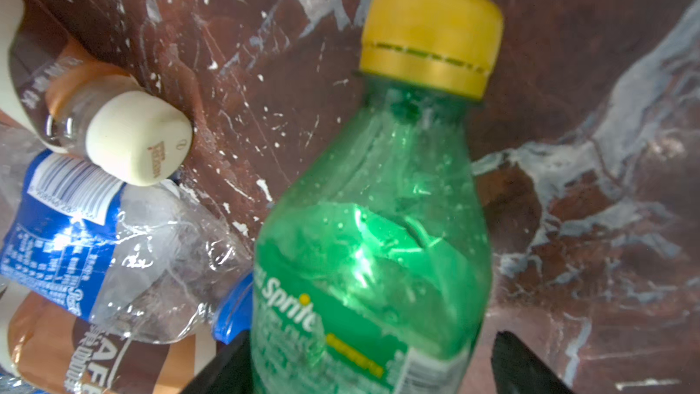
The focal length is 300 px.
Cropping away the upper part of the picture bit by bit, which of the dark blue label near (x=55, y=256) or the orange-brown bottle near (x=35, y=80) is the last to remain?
The dark blue label
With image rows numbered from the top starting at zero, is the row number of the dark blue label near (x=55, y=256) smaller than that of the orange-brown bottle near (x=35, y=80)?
No
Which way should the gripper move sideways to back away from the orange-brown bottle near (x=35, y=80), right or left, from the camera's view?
Right
